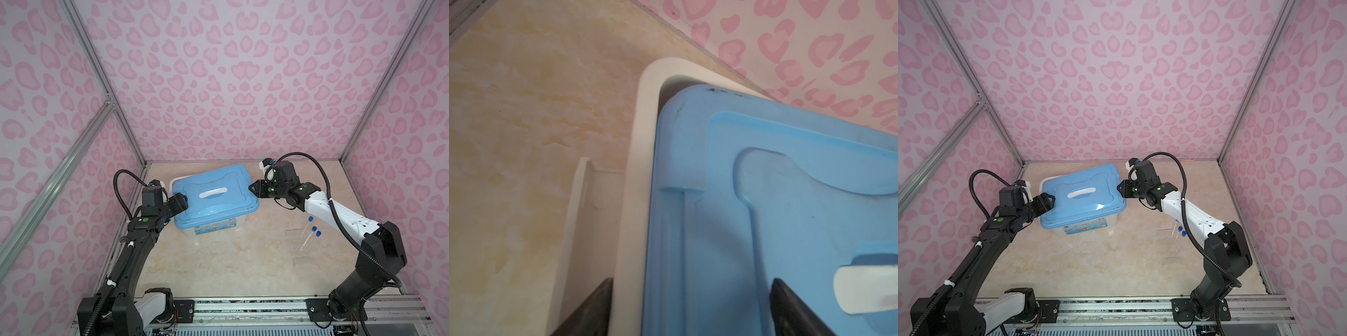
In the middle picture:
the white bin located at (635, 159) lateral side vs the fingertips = left
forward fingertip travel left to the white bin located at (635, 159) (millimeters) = 31
